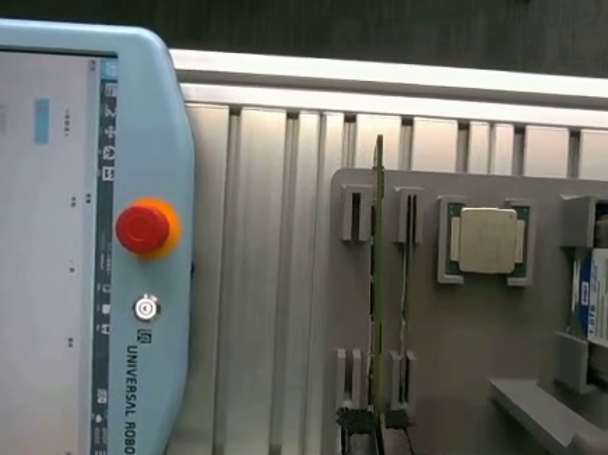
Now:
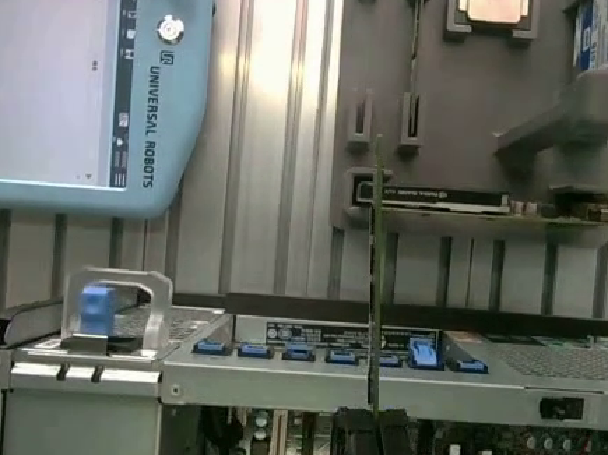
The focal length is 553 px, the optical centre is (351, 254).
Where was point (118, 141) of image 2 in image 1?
[97, 418]
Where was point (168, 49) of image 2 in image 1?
[145, 328]
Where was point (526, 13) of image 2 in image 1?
[521, 260]
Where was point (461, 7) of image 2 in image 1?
[453, 258]
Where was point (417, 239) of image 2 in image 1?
out of view
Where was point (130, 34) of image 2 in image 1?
[105, 308]
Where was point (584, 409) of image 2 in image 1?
out of view
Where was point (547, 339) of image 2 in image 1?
out of view
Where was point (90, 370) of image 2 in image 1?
out of view
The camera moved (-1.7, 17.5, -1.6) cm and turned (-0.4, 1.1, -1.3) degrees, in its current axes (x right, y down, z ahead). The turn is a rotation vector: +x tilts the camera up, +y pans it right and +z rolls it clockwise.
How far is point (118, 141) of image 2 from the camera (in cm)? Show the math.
In image 1: (97, 418)
Lens distortion: small
Corrected for the turn = (97, 418) rotated by (0.4, -1.1, 1.3) degrees = (81, 409)
Parallax in y = 409 - 141 = 268 px
Pixels from centre = 409 - 254 = 155 px
Depth = (focal length * move down - pixels from centre * move ahead) / parallax = (553 * 17.5 - 155 * (-1.6)) / 268 = (9677.5 - (-248)) / 268 = 9925.5 / 268 = 37.0 cm
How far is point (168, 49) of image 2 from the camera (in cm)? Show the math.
In image 1: (145, 328)
Lens distortion: small
Corrected for the turn = (145, 328) rotated by (0.4, -1.1, 1.3) degrees = (131, 320)
Parallax in y = 320 - 49 = 271 px
Pixels from centre = 320 - 254 = 66 px
Depth = (focal length * move down - pixels from centre * move ahead) / parallax = (553 * 17.5 - 66 * (-1.6)) / 271 = (9677.5 - (-105.6)) / 271 = 9783.1 / 271 = 36.1 cm
